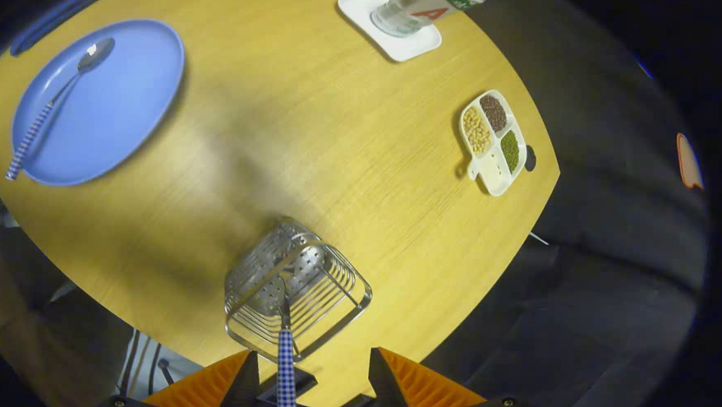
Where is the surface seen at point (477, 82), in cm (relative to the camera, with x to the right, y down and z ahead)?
(19.3, -23.1, 36.5)

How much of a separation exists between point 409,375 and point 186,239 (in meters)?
0.22

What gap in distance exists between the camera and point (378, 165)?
0.29 metres

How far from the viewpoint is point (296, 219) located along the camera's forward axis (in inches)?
10.11

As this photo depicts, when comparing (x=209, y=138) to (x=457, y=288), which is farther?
(x=457, y=288)

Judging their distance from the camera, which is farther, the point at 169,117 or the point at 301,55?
the point at 301,55

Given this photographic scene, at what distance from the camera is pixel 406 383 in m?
0.09

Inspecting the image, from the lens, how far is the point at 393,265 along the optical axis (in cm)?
31.6

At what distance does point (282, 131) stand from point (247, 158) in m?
0.04

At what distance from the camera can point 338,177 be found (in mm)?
274

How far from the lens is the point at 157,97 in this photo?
0.17 m

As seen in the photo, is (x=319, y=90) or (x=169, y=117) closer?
(x=169, y=117)

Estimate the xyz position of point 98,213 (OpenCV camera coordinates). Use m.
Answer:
(-0.239, -0.005, 0.162)

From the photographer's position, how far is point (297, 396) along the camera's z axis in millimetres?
273

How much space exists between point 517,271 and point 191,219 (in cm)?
69.4

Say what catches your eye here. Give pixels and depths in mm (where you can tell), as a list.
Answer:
- fork (286,371)
- spoon (39,122)
- white coaster (397,42)
- yellow wooden table (295,124): 250 mm
- wire cutlery holder (296,288)
- bottle (434,2)

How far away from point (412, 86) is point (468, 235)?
245 mm

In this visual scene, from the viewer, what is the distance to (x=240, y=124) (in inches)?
8.88
